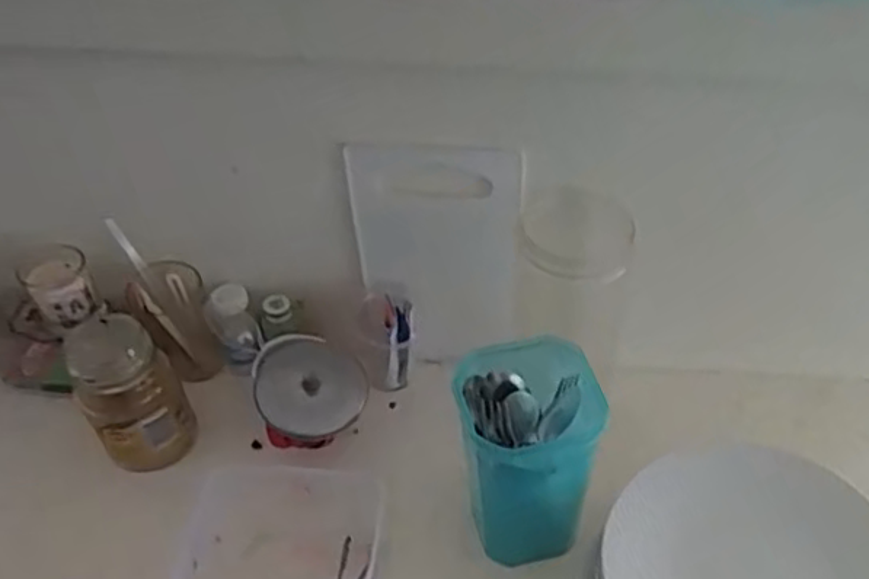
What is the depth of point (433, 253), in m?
0.724
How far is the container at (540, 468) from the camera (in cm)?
64.6
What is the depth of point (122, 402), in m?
0.679
